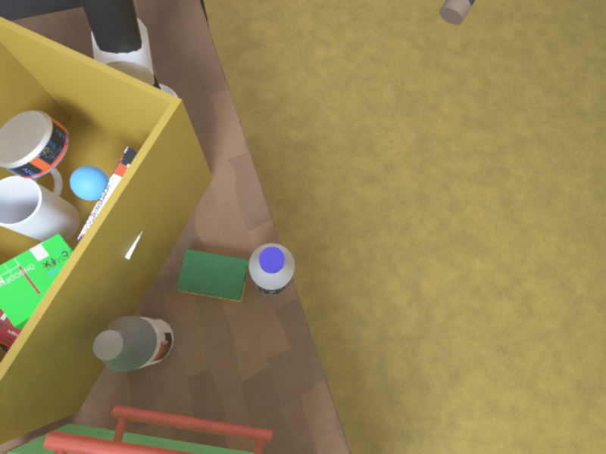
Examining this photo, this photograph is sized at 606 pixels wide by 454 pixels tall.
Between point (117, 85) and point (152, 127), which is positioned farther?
point (152, 127)

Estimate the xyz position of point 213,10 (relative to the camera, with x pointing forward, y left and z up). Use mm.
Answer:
(1487, 350, 850)

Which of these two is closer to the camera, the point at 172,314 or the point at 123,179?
the point at 123,179

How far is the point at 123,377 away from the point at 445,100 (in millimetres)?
1419

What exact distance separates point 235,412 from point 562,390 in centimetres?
117.9

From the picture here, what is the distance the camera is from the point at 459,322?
1.24 metres

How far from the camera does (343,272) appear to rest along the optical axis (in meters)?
1.25

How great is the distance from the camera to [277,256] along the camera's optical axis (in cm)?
44.0

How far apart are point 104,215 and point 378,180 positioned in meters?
1.10

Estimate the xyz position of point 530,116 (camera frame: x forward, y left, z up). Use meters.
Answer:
(1.475, -0.888, 0.433)

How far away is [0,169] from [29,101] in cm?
10.6

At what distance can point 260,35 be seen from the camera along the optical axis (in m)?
1.47

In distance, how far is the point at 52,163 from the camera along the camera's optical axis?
47.4 centimetres

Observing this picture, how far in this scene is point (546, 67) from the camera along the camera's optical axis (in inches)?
60.71

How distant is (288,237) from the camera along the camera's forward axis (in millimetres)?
1272

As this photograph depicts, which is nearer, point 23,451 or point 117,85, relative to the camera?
point 23,451

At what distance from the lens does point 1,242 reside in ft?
1.84
